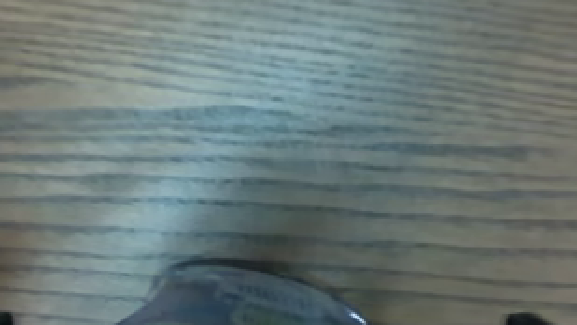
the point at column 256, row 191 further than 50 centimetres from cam no
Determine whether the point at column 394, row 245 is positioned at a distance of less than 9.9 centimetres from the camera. no
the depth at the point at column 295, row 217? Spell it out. twenty-three centimetres
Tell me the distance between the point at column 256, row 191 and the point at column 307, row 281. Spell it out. four centimetres
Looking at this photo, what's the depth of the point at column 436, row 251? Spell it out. twenty-four centimetres
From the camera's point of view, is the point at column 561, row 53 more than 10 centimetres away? yes
